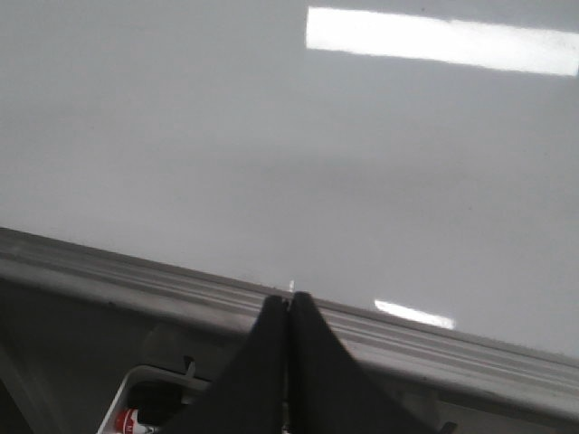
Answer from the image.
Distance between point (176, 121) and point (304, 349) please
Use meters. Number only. 0.151
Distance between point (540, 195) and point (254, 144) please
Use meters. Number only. 0.131
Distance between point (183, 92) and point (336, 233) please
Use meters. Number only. 0.099
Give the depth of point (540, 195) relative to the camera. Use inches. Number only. 7.8
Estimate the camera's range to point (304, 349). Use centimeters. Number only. 8.6
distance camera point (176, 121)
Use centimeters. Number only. 20.8
